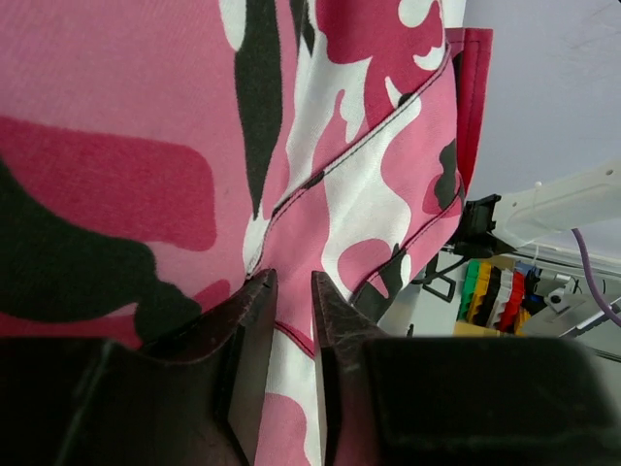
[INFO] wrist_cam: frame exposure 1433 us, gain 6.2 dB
Q1. Compute the norm of the vector from the point at (x=214, y=236) to the camouflage cloth at pixel (x=146, y=146).
A1. approximately 2.9 cm

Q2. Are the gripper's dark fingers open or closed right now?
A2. Slightly open

Q3. Answer this for the image: the camouflage cloth at pixel (x=146, y=146) closer to the camera than the point at (x=303, y=64)? Return a boolean.
A3. true

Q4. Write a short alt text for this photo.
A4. A robot gripper's dark fingers are held over pink, white and dark camouflage fabric, with some equipment in the background.

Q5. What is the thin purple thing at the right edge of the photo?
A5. It looks like a cable

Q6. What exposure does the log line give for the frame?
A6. The log line gives an exposure of 1433 us.

